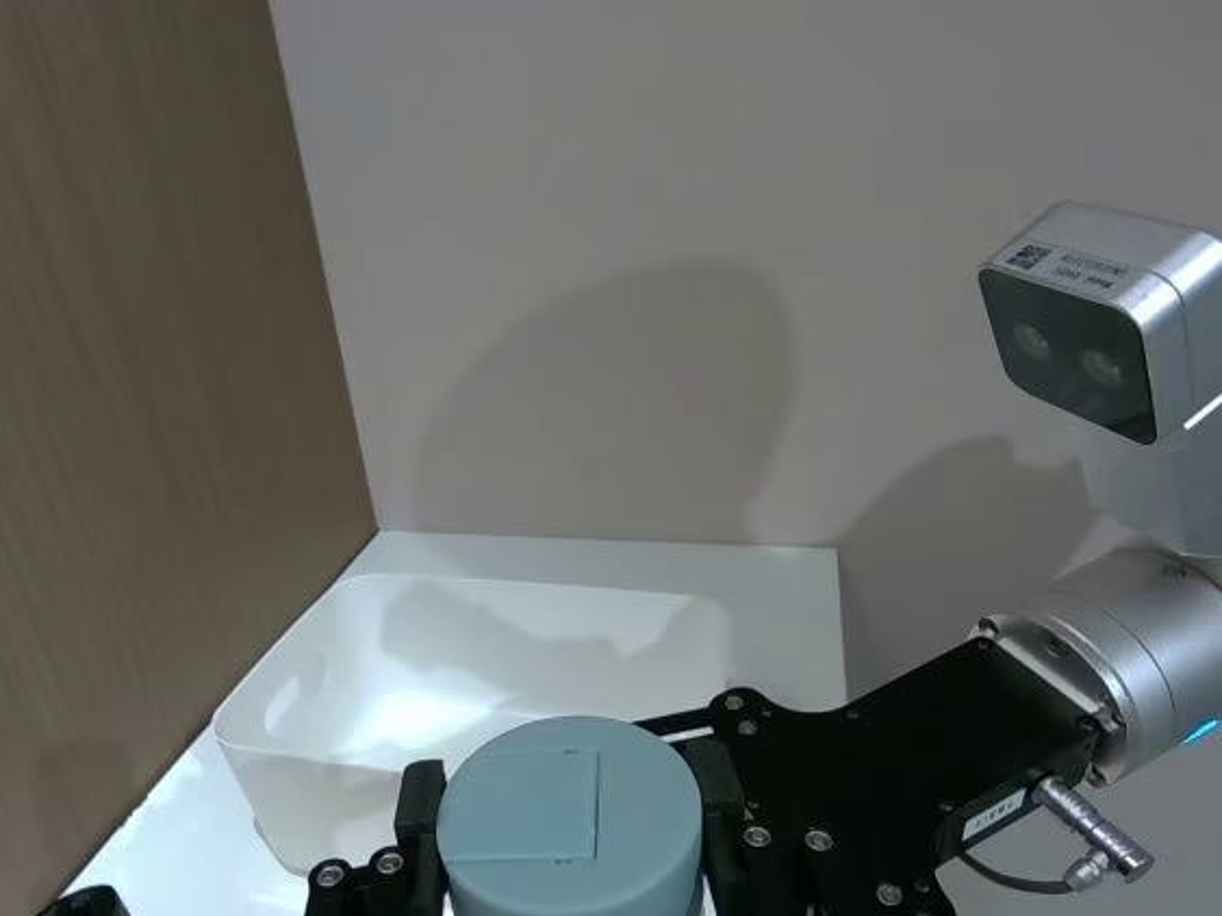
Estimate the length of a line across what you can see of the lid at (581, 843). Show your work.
Real size ≈ 5.1 cm
Edges: (440, 852), (700, 836)
Apparent size = √((700 - 440)² + (852 - 836)²) = 260 px
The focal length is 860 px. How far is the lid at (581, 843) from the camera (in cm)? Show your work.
Distance = focal length × real size / apparent size = 860 × 5.1 / 260 = 16.9 cm
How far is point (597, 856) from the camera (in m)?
0.164
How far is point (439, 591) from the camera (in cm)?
64.3
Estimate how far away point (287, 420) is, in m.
0.795
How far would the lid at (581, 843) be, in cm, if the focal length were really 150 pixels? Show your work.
Distance = focal length × real size / apparent size = 150 × 5.1 / 260 = 2.9 cm
